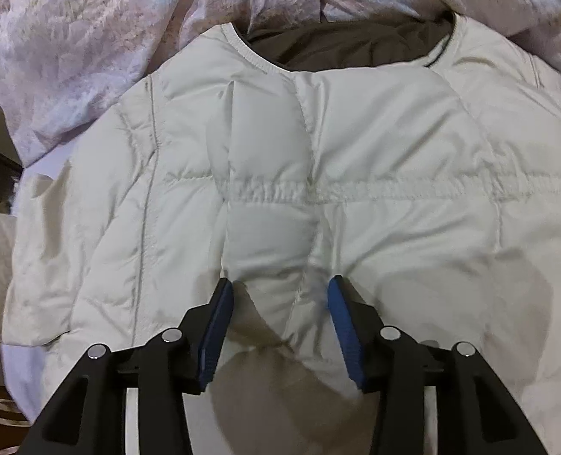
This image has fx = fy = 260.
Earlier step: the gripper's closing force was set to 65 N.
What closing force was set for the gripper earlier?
65 N
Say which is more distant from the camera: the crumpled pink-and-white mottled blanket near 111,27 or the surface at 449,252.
The crumpled pink-and-white mottled blanket near 111,27.
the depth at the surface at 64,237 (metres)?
Approximately 0.175 meters.
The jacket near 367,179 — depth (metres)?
Approximately 0.121 meters.
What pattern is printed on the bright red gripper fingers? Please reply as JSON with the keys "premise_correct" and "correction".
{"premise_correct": false, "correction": "The gripper fingers are black, not bright red, and no printed pattern is visible on them."}
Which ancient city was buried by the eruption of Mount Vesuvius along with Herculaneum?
Pompeii
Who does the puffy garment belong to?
Can't tell from the photo.
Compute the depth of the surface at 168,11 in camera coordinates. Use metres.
Approximately 0.157 meters.
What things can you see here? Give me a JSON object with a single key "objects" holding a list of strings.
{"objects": ["pale puffy jacket", "mottled crumpled fabric", "two black gripper fingers"]}
